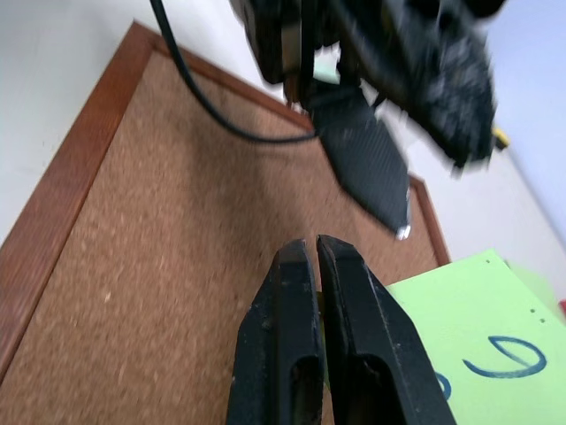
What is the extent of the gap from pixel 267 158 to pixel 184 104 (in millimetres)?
62

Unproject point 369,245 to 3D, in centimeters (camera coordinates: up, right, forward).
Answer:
(-2.3, 6.4, 24.8)

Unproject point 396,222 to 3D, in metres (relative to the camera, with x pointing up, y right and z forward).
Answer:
(-0.003, 0.036, 0.108)

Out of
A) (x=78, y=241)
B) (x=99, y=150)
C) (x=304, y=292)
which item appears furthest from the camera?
(x=99, y=150)

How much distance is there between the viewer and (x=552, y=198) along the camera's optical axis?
0.58 m

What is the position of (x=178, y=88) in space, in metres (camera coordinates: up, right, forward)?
(0.077, -0.062, 0.214)

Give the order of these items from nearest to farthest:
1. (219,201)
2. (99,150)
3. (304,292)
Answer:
(304,292), (99,150), (219,201)

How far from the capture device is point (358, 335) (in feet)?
0.21

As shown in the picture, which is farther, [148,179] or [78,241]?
[148,179]

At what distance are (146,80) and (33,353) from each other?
15.2 centimetres

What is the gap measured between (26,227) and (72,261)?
0.02m

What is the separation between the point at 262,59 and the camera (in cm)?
12.7

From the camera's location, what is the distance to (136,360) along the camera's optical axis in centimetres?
12.6

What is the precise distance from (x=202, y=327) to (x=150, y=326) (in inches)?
0.84

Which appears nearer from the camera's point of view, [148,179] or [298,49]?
[298,49]

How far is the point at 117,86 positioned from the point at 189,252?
0.328ft

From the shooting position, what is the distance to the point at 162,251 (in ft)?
0.50

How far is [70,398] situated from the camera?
0.359 ft

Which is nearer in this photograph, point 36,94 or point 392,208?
point 392,208

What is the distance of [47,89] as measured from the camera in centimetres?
17.0

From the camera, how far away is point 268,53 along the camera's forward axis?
0.12m

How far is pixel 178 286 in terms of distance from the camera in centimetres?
15.0

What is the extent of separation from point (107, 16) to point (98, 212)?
5.81 inches
